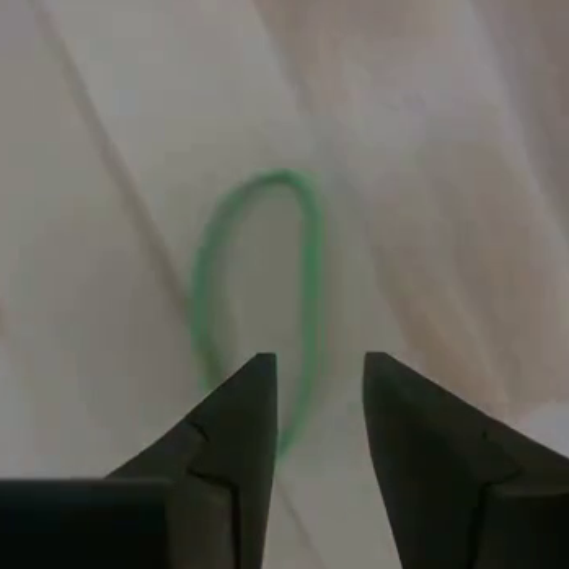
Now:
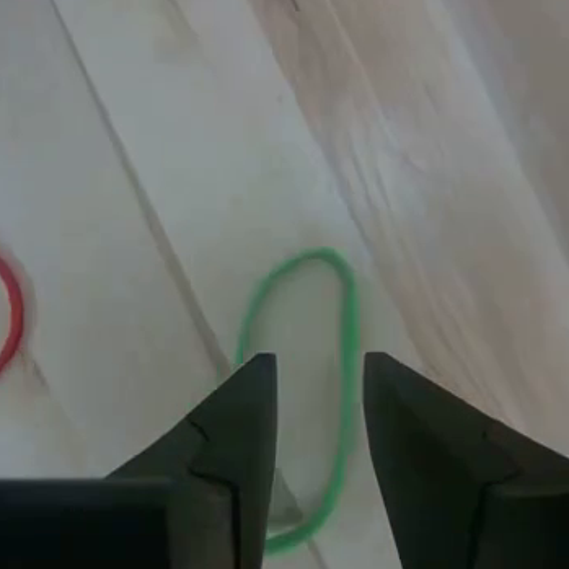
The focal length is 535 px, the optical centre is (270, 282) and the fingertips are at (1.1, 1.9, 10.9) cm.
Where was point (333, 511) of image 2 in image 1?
[300, 429]
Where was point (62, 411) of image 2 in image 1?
[17, 339]
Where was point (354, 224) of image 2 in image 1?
[321, 149]
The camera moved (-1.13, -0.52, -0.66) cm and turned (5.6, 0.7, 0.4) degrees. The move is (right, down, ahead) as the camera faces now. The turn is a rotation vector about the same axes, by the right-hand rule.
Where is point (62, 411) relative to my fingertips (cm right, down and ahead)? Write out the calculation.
In image 1: (17, 339)
Lens distortion: small
Without the rotation = (17, 339) rotated by (-5.6, -0.7, -0.4) degrees = (6, 395)
Parallax in x = 6 - 62 = -56 px
Pixels from centre = 6 - 270 = -264 px
Depth = (focal length × move right - pixels from centre × move ahead) / parallax = (535 × (-1.13) - (-264) × (-0.66)) / (-56) = (-604.55 - 174.24) / (-56) = -778.79 / (-56) = 13.9 cm
Right of the camera = (x - centre x) × depth / focal length = (62 - 270) × 13.9 / 535 = -5.4 cm
Down from the camera = (y - centre y) × depth / focal length = (411 - 282) × 13.9 / 535 = 3.4 cm
From the fingertips = (right, down, depth) - fingertips = (-5.4, 3.4, 13.9) - (1.1, 1.9, 10.9) = (-6.5, 1.5, 3.0) cm
Is that point where the fingertips would close? no
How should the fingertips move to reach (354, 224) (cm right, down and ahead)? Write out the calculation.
In image 1: (321, 149)
Lens distortion: small
Without the rotation = (321, 149) rotated by (-5.6, -0.7, -0.4) degrees = (313, 203)
Parallax in x = 313 - 354 = -41 px
Pixels from centre = 313 - 270 = 43 px
Depth = (focal length × move right - pixels from centre × move ahead) / parallax = (535 × (-1.13) - 43 × (-0.66)) / (-41) = (-604.55 - (-28.38)) / (-41) = -576.17 / (-41) = 14.1 cm
Right of the camera = (x - centre x) × depth / focal length = (354 - 270) × 14.1 / 535 = 2.2 cm
Down from the camera = (y - centre y) × depth / focal length = (224 - 282) × 14.1 / 535 = -1.5 cm
From the fingertips = (right, down, depth) - fingertips = (2.2, -1.5, 14.1) - (1.1, 1.9, 10.9) = (1.1, -3.4, 3.2) cm
Is that point where the fingertips would close? no
